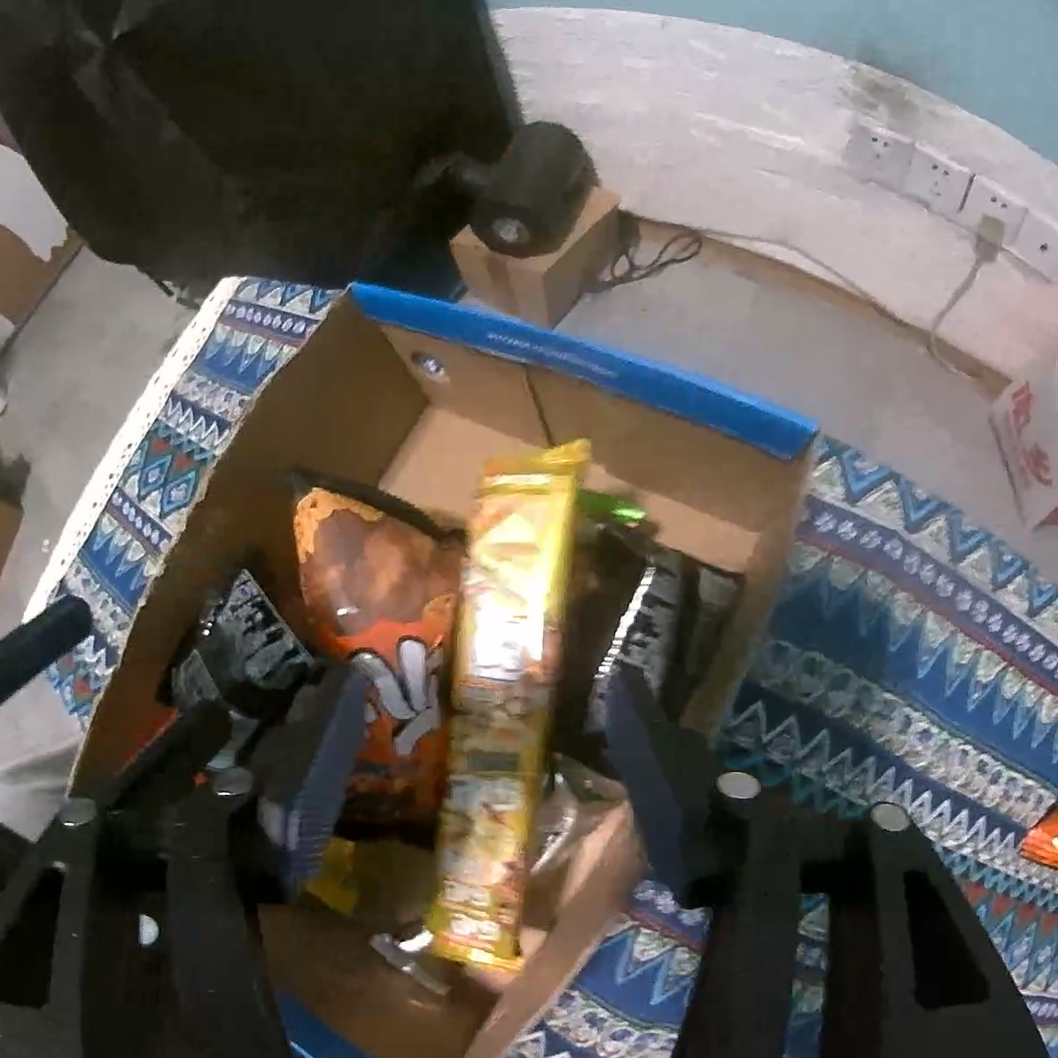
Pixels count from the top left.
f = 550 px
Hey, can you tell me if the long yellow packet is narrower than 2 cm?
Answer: no
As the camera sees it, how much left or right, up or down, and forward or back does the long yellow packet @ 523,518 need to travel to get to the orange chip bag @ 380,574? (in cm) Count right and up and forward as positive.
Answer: [-5.5, -2.2, 0.6]
